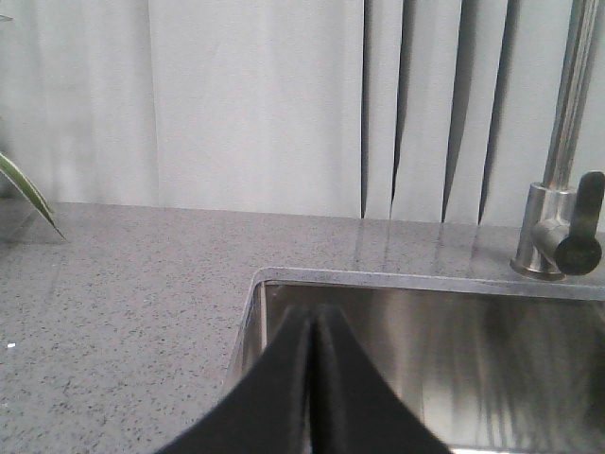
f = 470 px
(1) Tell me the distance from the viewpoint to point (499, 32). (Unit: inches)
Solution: 21.9 in
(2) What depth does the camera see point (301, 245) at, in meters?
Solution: 0.536 m
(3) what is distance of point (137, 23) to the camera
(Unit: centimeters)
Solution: 57.3 cm
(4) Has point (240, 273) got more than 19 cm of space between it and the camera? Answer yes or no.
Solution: yes
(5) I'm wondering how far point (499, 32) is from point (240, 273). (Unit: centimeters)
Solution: 41.2 cm
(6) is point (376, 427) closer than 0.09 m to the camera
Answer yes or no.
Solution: yes
